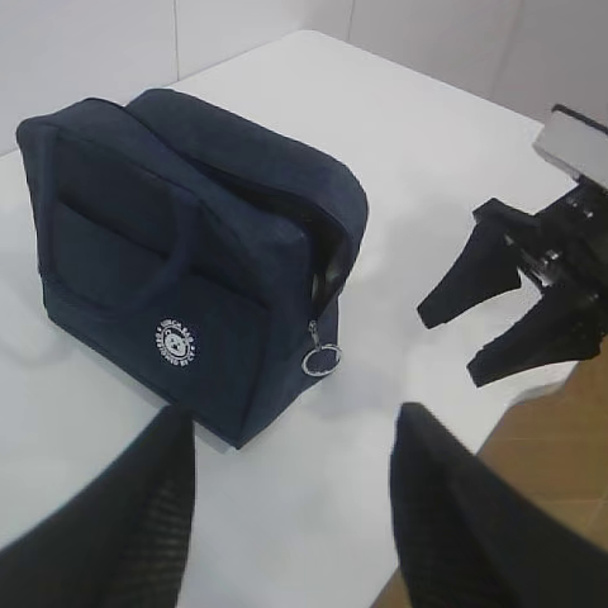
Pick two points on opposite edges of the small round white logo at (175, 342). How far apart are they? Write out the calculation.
Physical span ≈ 3.6 cm
Endpoints: (161, 321), (189, 364)
Span in the image = √((189 − 161)² + (364 − 321)²) = 51 px
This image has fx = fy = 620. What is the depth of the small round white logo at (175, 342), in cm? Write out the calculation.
Distance from the camera = focal length × physical span / span in the image = 620 × 3.6 / 51 = 43.8 cm
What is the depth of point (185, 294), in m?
0.401
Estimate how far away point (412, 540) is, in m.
0.104
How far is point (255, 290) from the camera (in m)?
0.374
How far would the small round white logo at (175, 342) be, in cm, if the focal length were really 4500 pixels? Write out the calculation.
Distance from the camera = focal length × physical span / span in the image = 4500 × 3.6 / 51 = 317.6 cm
